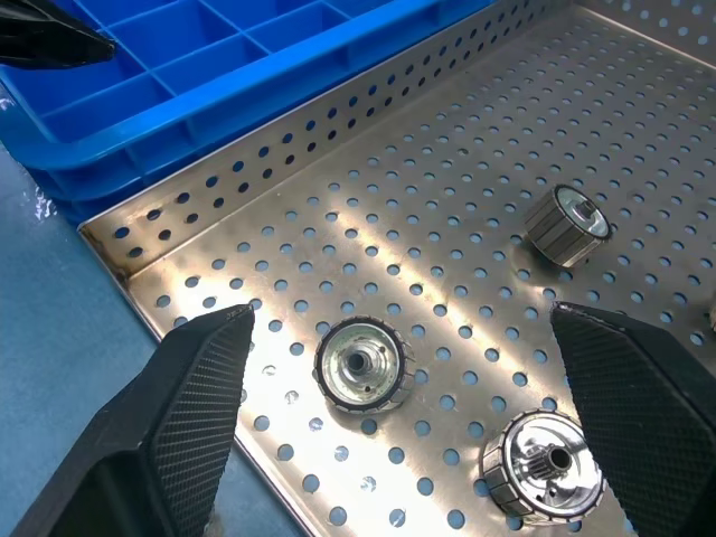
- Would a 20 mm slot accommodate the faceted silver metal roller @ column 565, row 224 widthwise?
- no
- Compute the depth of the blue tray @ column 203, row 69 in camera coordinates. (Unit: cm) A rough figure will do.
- 25 cm
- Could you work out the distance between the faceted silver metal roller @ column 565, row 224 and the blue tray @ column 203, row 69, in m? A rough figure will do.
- 0.22 m
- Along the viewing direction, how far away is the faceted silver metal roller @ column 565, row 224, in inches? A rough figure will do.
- 9 in
